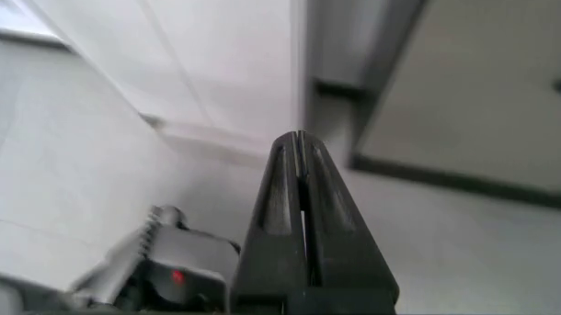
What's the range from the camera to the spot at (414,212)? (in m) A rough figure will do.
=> 1.05
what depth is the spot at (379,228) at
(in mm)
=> 1038
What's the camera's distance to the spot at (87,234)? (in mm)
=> 1089
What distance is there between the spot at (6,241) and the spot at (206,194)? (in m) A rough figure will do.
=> 0.79
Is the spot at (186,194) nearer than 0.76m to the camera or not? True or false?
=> false
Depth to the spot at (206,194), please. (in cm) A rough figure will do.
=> 110
